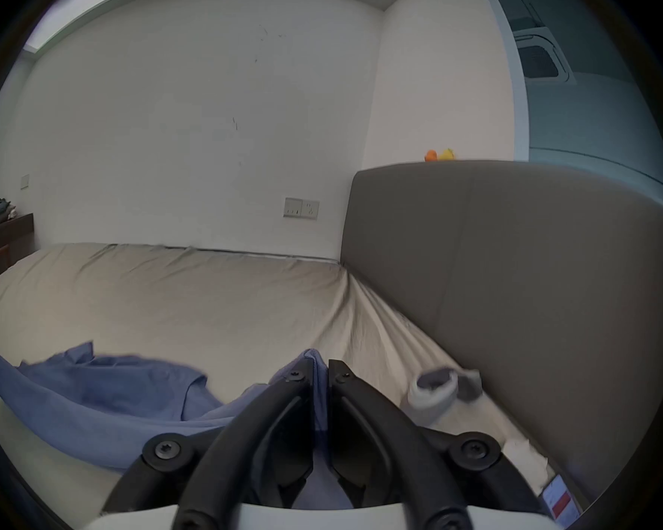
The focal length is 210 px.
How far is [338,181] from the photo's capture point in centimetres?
106.4

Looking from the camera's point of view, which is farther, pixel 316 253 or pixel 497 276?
pixel 316 253

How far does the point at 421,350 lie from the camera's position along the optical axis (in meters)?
0.468

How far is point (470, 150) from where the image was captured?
0.464 meters

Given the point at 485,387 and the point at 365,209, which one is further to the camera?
the point at 365,209

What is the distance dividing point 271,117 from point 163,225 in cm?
75.5

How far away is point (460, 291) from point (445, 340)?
0.417 feet

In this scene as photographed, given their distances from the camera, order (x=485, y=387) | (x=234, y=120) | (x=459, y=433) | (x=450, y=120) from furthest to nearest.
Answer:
(x=234, y=120)
(x=450, y=120)
(x=485, y=387)
(x=459, y=433)

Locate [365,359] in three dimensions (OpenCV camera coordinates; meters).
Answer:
(0.075, 0.204, 0.431)

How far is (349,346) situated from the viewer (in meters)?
0.466

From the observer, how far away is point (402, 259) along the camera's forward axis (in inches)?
25.60

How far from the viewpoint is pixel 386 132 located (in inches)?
33.64

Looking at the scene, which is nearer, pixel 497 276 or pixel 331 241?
pixel 497 276

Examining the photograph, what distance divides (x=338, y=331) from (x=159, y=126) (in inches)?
47.96

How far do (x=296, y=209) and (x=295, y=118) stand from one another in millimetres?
472

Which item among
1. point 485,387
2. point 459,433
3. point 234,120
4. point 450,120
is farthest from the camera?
point 234,120

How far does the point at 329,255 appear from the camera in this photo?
1.186 meters

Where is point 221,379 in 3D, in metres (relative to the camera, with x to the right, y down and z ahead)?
(-0.190, 0.199, 0.301)

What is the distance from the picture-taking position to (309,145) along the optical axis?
3.139 ft

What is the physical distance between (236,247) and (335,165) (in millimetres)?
659

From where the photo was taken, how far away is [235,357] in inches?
14.26

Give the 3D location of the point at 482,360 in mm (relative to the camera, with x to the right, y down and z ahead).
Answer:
(323, 198, 347)

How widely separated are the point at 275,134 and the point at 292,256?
2.081ft
